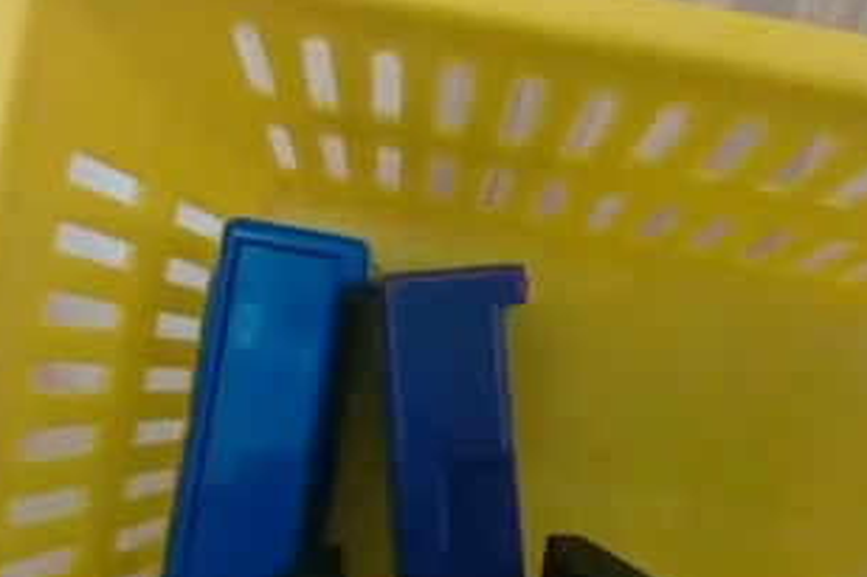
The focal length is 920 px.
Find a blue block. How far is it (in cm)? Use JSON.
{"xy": [460, 564], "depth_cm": 9.3}
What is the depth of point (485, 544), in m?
0.09
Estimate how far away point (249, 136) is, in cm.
11.1
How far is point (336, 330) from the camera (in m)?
0.10
